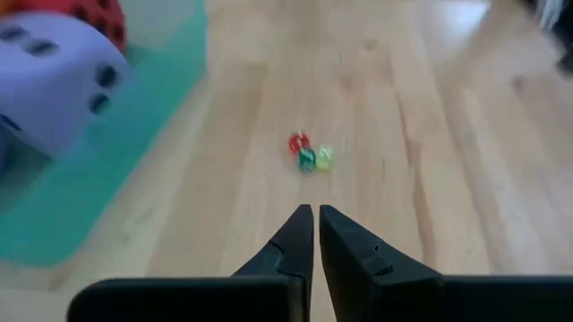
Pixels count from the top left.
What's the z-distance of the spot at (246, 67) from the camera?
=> 31.4 cm.
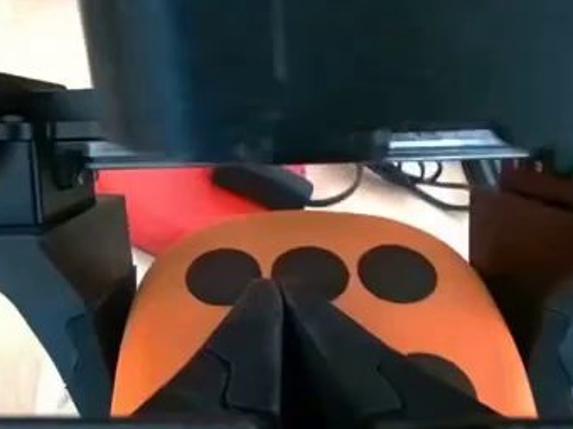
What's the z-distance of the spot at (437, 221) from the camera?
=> 26.2 cm.
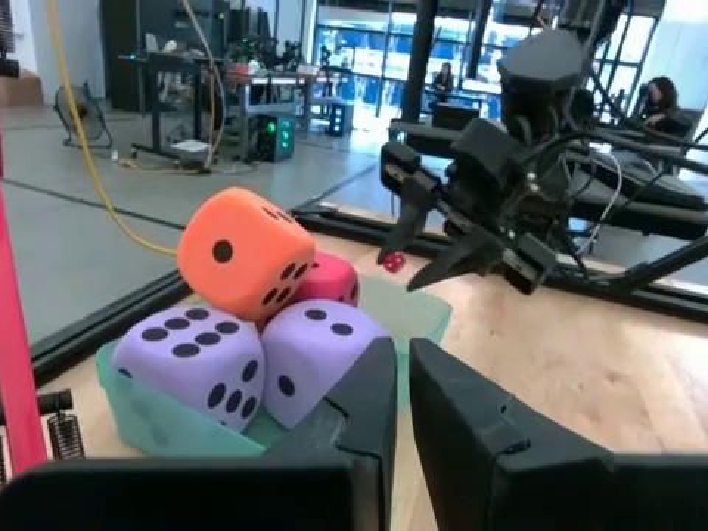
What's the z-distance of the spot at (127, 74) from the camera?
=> 496.1 cm.
